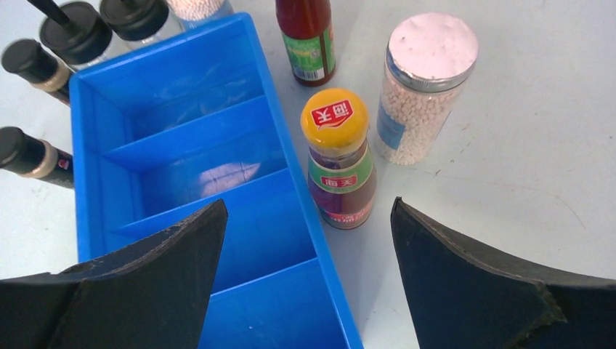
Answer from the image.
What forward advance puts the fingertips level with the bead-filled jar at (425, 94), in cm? Close to 9.0 centimetres.
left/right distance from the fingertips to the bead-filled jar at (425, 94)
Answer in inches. About 3.1 inches right, I think.
